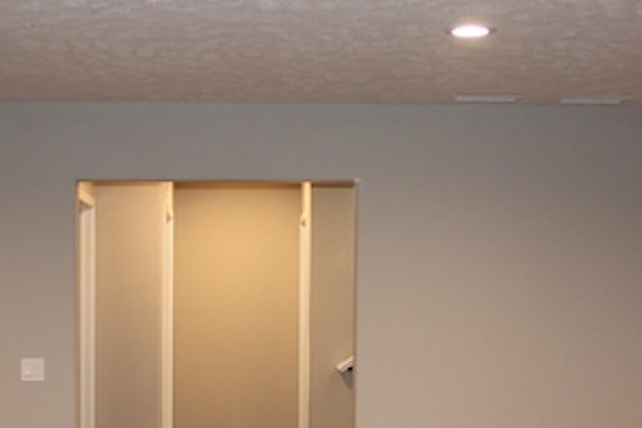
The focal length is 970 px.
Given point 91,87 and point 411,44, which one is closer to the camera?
point 411,44

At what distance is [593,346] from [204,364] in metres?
3.26

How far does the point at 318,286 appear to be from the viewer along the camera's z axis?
658cm

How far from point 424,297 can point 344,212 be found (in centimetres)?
185

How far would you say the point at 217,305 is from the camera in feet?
24.0

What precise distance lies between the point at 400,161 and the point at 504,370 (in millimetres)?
1157

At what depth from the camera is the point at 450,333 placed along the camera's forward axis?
485 centimetres

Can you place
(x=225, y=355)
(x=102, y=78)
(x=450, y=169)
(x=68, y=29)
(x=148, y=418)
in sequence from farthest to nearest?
(x=225, y=355) > (x=148, y=418) > (x=450, y=169) > (x=102, y=78) > (x=68, y=29)

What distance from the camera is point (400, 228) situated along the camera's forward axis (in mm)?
4866

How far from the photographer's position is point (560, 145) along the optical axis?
196 inches

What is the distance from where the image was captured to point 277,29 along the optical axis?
11.1 ft

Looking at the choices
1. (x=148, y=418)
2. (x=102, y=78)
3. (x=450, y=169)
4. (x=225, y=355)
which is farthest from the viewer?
(x=225, y=355)

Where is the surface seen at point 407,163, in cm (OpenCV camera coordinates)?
(42, -24, 489)

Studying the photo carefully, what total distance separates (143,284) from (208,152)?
151 centimetres

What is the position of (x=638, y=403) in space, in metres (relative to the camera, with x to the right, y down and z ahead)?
(1.57, 0.95, 4.94)

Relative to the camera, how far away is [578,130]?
5.00 meters

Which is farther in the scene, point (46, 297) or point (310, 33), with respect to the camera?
point (46, 297)

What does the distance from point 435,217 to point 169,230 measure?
8.11 feet

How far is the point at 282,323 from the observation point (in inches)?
290

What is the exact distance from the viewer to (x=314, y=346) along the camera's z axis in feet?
21.3

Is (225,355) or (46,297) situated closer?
(46,297)

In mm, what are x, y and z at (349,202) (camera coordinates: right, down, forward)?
(182, -74, 6607)

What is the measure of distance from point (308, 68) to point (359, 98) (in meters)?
0.72
